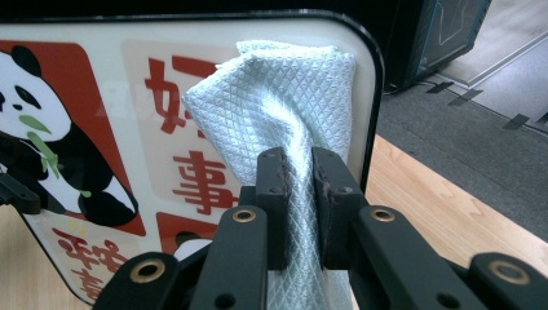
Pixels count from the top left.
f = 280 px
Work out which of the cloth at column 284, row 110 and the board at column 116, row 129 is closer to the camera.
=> cloth
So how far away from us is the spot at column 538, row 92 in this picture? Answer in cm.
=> 143.3
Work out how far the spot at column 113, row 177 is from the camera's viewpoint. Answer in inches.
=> 7.5
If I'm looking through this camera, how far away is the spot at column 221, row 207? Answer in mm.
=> 171
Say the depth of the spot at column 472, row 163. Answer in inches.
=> 46.7
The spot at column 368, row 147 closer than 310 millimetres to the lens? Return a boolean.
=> true
